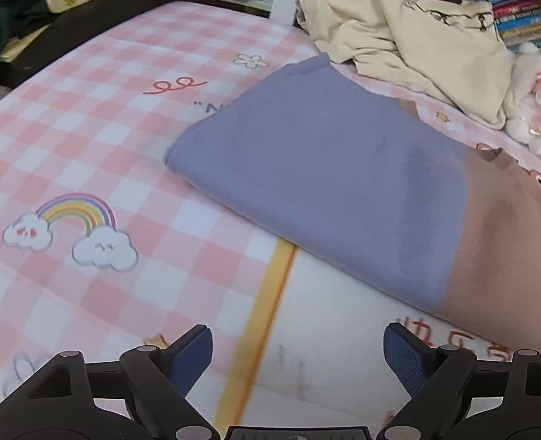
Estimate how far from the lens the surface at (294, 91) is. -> The estimated depth of the surface at (294, 91) from the camera is 11.5 in.
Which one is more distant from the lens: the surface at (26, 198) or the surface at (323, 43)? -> Between the surface at (26, 198) and the surface at (323, 43), the more distant from the lens is the surface at (323, 43).
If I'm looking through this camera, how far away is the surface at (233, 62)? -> From the viewpoint of this photo, the surface at (233, 62) is 14.9 in away.
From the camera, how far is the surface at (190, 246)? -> From the lens, the surface at (190, 246) is about 8.6 in away.
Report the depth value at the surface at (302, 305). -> The surface at (302, 305) lies at roughly 8.1 in from the camera.
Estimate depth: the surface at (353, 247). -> The camera sees the surface at (353, 247) at a depth of 8.6 in.
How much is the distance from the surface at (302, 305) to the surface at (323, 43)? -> Taking depth into account, the surface at (302, 305) and the surface at (323, 43) are 14.5 in apart.
